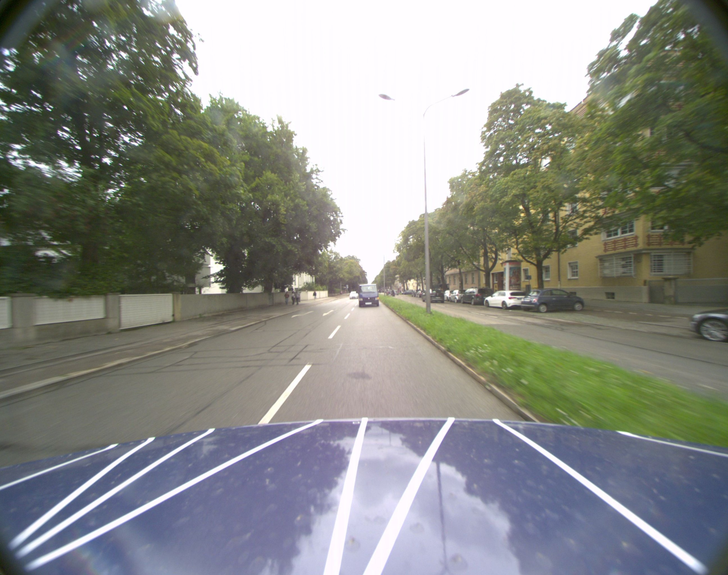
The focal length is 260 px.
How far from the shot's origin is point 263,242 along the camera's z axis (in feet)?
58.0

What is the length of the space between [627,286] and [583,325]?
42.8 feet

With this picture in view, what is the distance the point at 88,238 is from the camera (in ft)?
28.0

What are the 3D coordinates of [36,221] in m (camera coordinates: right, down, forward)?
(-9.48, -1.98, 7.38)

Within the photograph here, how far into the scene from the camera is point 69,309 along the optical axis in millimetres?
8918

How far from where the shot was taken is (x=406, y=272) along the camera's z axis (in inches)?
2756

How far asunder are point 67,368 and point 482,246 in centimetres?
3202

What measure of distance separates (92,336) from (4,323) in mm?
2297

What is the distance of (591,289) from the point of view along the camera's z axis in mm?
22517

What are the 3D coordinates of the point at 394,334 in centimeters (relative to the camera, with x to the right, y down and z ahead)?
(108, 164, 944)

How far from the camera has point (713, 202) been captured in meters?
8.09

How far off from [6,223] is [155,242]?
648cm

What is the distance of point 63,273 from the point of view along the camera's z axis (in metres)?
8.78

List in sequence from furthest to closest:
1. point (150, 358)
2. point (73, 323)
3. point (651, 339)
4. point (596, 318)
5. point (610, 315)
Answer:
point (610, 315) → point (596, 318) → point (73, 323) → point (651, 339) → point (150, 358)

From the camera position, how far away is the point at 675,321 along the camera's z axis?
1156 centimetres

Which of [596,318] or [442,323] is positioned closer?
[442,323]

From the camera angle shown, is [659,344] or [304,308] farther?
[304,308]

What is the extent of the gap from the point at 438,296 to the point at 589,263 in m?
13.3

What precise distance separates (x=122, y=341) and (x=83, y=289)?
2.39m

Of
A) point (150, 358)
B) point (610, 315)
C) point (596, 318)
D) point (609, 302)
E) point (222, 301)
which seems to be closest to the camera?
point (150, 358)

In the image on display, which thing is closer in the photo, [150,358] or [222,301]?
[150,358]

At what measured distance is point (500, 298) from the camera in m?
19.4

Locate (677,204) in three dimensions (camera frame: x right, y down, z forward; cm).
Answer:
(1005, -277, 824)
